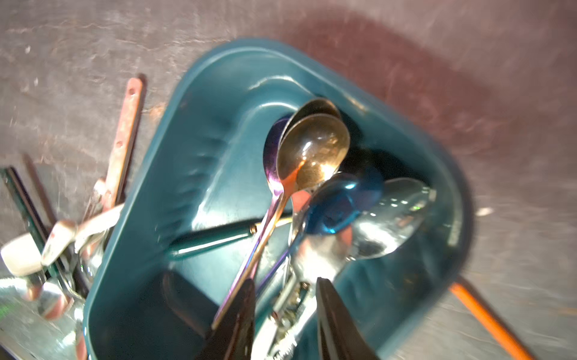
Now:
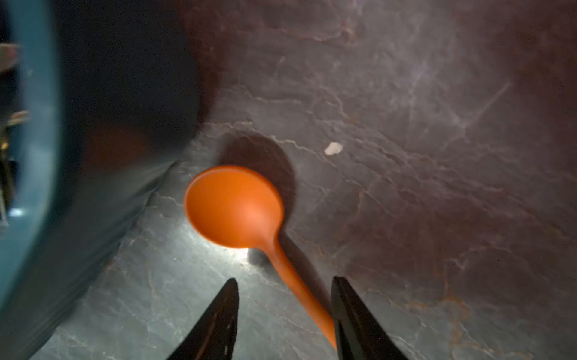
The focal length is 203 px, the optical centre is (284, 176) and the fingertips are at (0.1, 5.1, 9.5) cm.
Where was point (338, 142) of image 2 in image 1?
[487, 208]
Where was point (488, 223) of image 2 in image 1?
out of view
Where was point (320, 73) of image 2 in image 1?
[469, 170]
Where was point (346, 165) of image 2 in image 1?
[494, 220]
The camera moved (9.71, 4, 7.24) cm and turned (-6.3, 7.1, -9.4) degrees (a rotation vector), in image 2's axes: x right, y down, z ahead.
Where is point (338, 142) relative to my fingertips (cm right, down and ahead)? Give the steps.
Match in image 1: (487, 208)
Lens distortion: small
With the camera's turn undone = (487, 208) rotated by (6.3, -7.1, 9.4) degrees = (434, 210)
Shift in x = 434 − 338 = 96 px
Pixels from centre = 434 − 284 = 150 px
Depth = (focal length × move right − pixels from centre × move ahead) / shift = (203 × 9.71 − 150 × 7.24) / 96 = (1971.13 − 1086) / 96 = 885.13 / 96 = 9.2 cm
Right of the camera = (x − centre x) × depth / focal length = (338 − 284) × 9.2 / 203 = 2.4 cm
Down from the camera = (y − centre y) × depth / focal length = (142 − 176) × 9.2 / 203 = -1.5 cm
Offset = (right, down, depth) − fingertips = (2.4, -1.5, 9.2) − (0.1, 5.1, 9.5) = (2.3, -6.6, -0.3) cm
Between the fingers? no
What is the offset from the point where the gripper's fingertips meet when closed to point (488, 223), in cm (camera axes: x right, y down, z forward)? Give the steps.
Match in image 1: out of view, so can't triangulate
Estimated depth ≈ 9.1 cm
Right of the camera = (x − centre x) × depth / focal length = (488 − 284) × 9.1 / 203 = 9.1 cm
Down from the camera = (y − centre y) × depth / focal length = (223 − 176) × 9.1 / 203 = 2.1 cm
Offset = (right, down, depth) − fingertips = (9.1, 2.1, 9.1) − (0.1, 5.1, 9.5) = (9.0, -3.0, -0.4) cm
Between the fingers? no
